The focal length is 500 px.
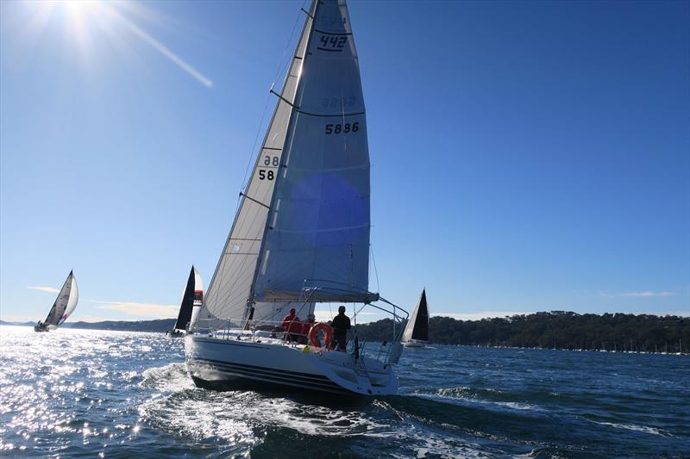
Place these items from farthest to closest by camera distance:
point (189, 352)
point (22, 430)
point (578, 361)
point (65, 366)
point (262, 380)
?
point (578, 361) > point (65, 366) > point (189, 352) > point (262, 380) > point (22, 430)

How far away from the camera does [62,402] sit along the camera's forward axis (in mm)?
12742

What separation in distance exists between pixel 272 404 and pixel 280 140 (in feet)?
32.8

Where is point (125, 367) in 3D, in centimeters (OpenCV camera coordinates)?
(-1099, 691, 2508)

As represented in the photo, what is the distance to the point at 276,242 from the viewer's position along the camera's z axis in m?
16.0

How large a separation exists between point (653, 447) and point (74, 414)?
39.9 feet

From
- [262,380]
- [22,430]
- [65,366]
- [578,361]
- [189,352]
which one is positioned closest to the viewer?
[22,430]

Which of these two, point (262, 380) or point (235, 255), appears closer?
point (262, 380)

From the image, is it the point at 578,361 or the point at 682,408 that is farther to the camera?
the point at 578,361

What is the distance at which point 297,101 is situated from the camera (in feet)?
55.0

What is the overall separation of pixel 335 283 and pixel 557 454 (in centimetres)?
834

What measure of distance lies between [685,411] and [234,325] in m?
14.7

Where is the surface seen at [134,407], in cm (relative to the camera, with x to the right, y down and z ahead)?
(-508, 431, 1211)

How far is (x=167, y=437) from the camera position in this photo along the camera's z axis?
8852 mm

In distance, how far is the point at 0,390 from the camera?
1411 centimetres

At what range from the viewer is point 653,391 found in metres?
22.3

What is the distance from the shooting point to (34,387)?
15227 mm

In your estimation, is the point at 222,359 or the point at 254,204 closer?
the point at 222,359

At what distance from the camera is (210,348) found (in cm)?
1402

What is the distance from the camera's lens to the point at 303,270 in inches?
624

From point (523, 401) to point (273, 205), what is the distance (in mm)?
10308

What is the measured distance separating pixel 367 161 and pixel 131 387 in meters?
10.8

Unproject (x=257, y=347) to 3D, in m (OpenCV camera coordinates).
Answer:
(-2.19, 2.96, 12.55)
